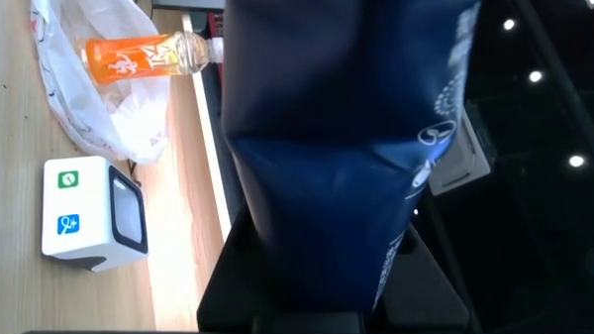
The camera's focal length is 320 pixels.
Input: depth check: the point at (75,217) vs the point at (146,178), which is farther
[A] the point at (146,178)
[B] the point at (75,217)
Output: [A]
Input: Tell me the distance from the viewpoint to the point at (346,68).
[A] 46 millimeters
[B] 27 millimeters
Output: [A]
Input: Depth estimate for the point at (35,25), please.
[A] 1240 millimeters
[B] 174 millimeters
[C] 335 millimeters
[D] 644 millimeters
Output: [C]
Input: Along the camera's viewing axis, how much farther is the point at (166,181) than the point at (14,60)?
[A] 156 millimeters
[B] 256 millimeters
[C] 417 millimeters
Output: [C]
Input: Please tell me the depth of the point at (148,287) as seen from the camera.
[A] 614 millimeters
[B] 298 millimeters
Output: [A]
